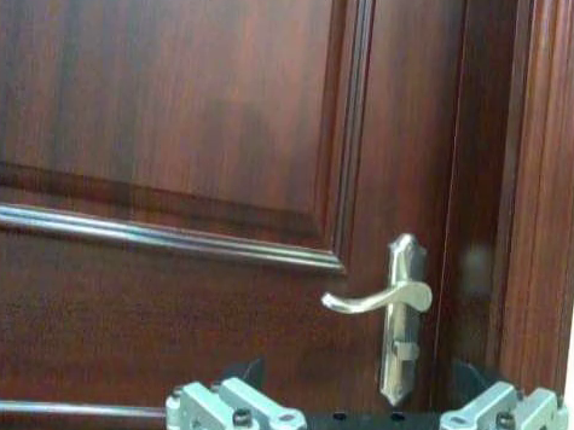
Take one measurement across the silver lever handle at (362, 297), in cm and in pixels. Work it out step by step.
Actual span ≈ 12.0 cm
Edges: (321, 299), (431, 295)
Span in the image = sqrt((431 - 321)^2 + (299 - 295)^2) = 110 px
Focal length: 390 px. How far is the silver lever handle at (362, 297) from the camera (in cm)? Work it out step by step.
Depth = focal length * actual span / span in the image = 390 * 12.0 / 110 = 42.5 cm
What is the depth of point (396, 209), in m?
0.462
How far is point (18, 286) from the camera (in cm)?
37.7
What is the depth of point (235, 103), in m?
0.418
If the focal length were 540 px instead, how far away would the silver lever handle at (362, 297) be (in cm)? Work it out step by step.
Depth = focal length * actual span / span in the image = 540 * 12.0 / 110 = 58.9 cm
